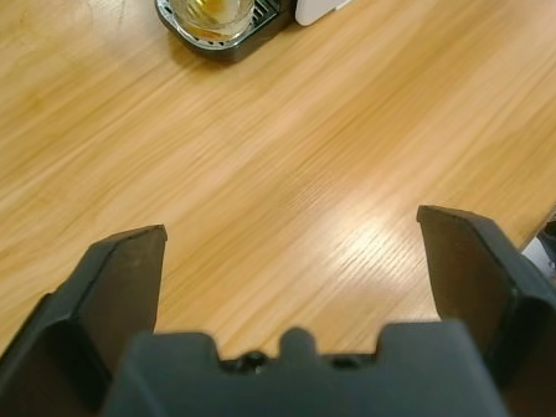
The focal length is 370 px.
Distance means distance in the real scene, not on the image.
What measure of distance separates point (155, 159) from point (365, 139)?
179mm

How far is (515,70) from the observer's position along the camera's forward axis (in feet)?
1.225

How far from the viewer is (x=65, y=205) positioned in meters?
0.286

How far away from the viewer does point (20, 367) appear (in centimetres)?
6.3

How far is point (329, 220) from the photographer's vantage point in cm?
30.7

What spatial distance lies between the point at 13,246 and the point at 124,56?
177mm

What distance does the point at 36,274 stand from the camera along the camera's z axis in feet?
0.879

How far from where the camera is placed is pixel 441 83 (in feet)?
1.177

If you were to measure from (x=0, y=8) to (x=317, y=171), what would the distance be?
300mm

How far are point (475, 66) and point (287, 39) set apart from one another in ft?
0.602

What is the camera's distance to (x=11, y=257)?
27.0cm

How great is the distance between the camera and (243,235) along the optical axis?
29.5 cm

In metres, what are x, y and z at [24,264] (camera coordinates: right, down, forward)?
(-0.186, 0.041, 0.269)

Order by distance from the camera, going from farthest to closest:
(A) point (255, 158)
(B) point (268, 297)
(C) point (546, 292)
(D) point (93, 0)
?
(D) point (93, 0) > (A) point (255, 158) > (B) point (268, 297) > (C) point (546, 292)

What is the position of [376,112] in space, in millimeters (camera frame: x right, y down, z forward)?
(89, -85, 342)

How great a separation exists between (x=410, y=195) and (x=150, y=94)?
9.25 inches

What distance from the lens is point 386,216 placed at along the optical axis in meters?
0.313

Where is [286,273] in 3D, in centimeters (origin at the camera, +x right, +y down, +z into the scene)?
(0.6, 5.2, 28.9)

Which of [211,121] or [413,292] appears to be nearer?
[413,292]

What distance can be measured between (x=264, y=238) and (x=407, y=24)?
0.254 meters

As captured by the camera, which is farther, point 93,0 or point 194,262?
point 93,0

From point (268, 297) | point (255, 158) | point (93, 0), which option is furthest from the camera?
point (93, 0)

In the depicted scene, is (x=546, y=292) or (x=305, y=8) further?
(x=305, y=8)
